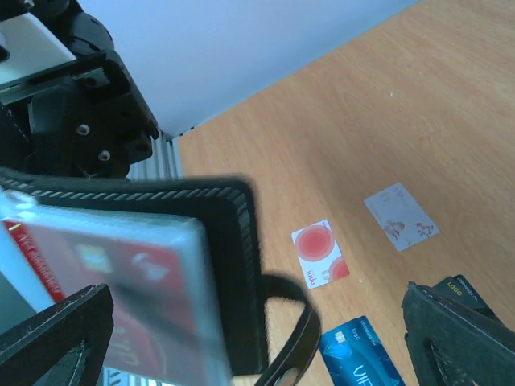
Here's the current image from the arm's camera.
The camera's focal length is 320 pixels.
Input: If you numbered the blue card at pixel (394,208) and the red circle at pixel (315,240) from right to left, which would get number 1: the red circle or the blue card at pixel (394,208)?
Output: the blue card
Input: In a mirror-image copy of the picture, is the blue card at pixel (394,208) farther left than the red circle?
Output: yes
